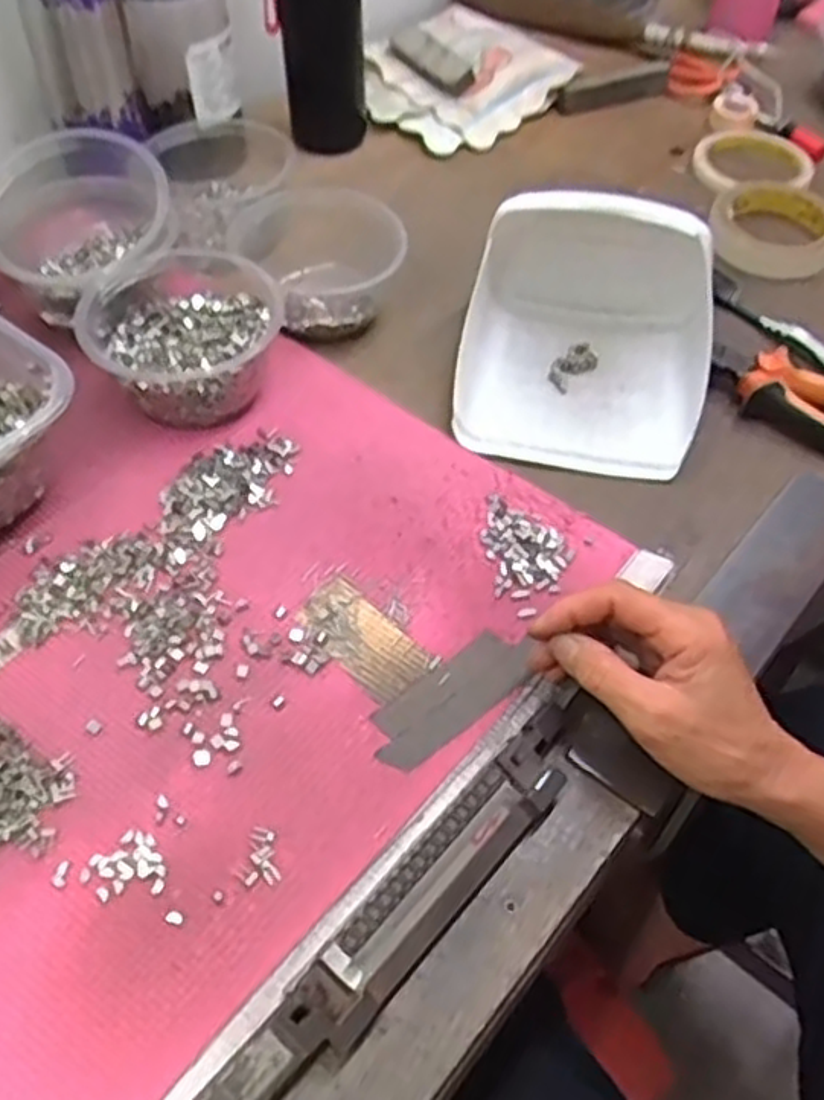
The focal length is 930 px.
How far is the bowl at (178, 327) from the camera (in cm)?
57.2
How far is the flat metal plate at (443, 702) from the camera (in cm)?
46.0
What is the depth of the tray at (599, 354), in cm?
58.0
